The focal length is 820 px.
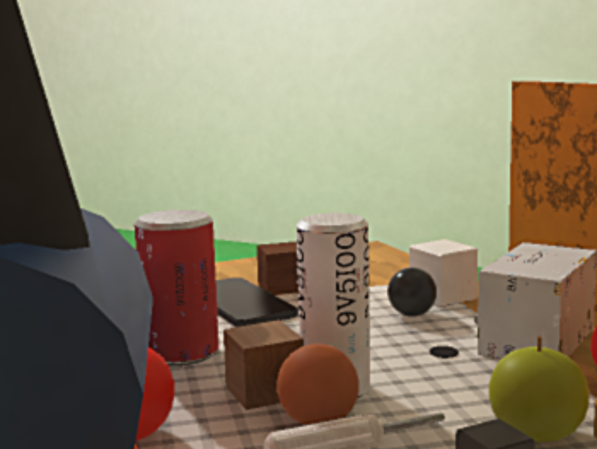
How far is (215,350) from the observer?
0.71m

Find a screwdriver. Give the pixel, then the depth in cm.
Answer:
(333, 439), 52.2 cm

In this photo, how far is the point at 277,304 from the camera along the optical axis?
2.691ft

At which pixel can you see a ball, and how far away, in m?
(411, 291), 0.774 m

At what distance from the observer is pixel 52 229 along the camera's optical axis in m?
0.29

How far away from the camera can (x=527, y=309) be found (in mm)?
665

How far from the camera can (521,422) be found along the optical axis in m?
0.53

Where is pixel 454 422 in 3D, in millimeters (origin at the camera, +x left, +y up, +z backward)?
(-108, -137, -575)

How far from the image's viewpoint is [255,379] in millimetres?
601

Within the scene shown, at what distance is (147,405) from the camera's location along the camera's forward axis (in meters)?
0.53

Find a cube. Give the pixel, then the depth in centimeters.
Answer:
(258, 361), 60.0 centimeters

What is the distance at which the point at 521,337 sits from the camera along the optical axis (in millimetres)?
673
